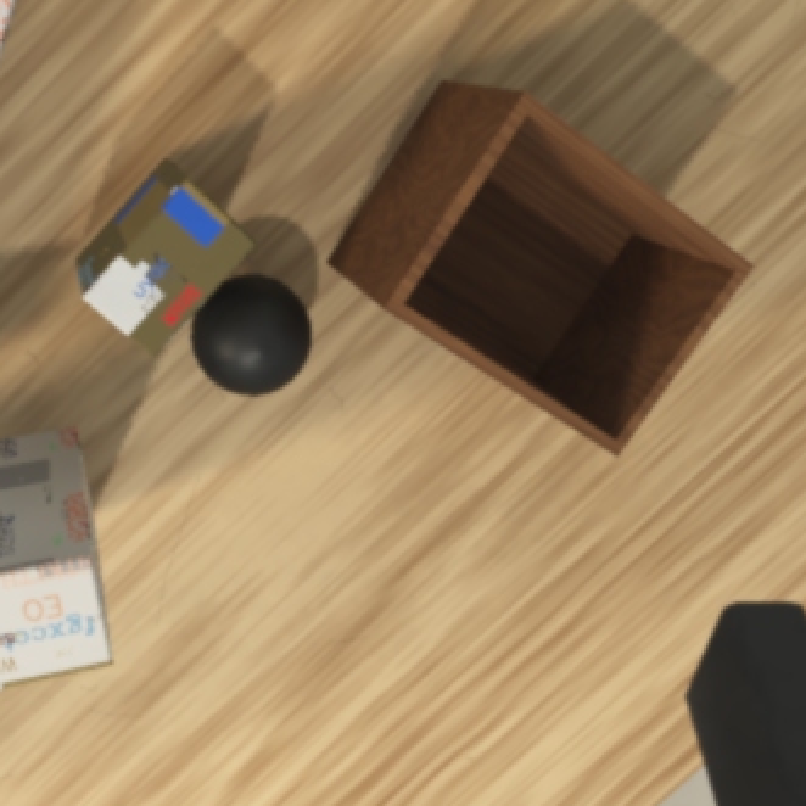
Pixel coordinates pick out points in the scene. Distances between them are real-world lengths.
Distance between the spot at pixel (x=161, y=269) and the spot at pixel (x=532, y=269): 158 millimetres
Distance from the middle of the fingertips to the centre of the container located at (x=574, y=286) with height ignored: 155 millimetres
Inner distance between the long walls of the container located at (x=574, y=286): 67 millimetres
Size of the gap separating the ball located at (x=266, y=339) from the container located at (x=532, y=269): 17 millimetres
